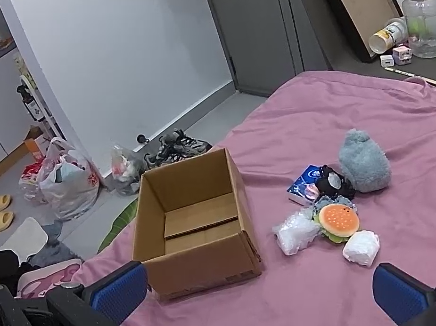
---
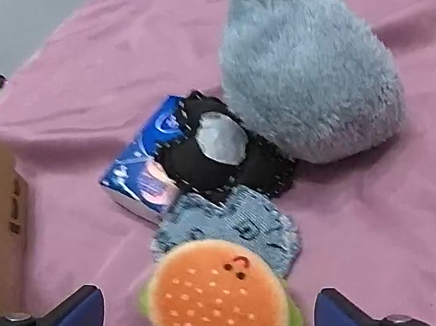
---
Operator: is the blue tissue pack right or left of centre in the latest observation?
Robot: Left.
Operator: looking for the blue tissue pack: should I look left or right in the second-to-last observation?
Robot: Right.
